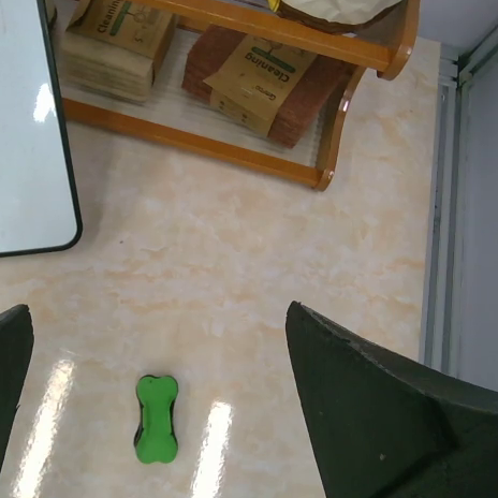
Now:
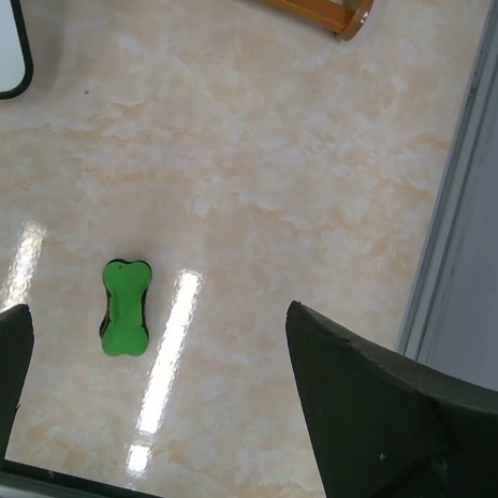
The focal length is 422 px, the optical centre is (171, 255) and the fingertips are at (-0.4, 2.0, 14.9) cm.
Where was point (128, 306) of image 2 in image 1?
[158, 416]
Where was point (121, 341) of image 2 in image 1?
[153, 449]
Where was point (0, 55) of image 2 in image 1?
[58, 218]
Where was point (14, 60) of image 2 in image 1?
[68, 222]
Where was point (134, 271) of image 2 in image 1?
[162, 384]
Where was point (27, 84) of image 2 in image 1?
[78, 238]
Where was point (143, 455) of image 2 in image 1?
out of view
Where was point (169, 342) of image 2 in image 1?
[195, 451]
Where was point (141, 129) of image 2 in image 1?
[164, 267]
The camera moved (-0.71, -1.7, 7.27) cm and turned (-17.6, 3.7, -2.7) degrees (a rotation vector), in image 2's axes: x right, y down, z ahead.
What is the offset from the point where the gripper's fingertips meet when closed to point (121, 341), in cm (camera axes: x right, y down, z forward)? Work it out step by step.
Match in image 1: (153, 449)
Lens distortion: small
Corrected for the turn = (153, 449) rotated by (17.6, -3.7, 2.7) degrees = (123, 307)
Parallax in y = 307 − 341 = -34 px
Pixels from centre = 307 − 255 = 52 px
Depth = (focal length × move down − pixels from centre × move ahead) ÷ parallax = (422 × (-1.7) − 52 × 7.27) ÷ (-34) = (-717.4 − 378.04) ÷ (-34) = -1095.44 ÷ (-34) = 32.2 cm
Right of the camera = (x − centre x) × depth ÷ focal length = (121 − 171) × 32.2 ÷ 422 = -3.8 cm
Down from the camera = (y − centre y) × depth ÷ focal length = (341 − 255) × 32.2 ÷ 422 = 6.6 cm
From the fingertips = (right, down, depth) − fingertips = (-3.8, 6.6, 32.2) − (-0.4, 2.0, 14.9) = (-3.4, 4.6, 17.3) cm
Between the fingers? no
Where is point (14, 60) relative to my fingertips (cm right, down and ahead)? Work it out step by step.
Match in image 1: (68, 222)
Lens distortion: small, but there's too little parallax to triangulate reliably
Estimated depth ≈ 29.4 cm
Right of the camera ≈ -11.1 cm
Down from the camera ≈ -13.8 cm
From the fingertips = (right, down, depth) − fingertips = (-11.1, -13.8, 29.4) − (-0.4, 2.0, 14.9) = (-10.7, -15.8, 14.5) cm
Between the fingers? no
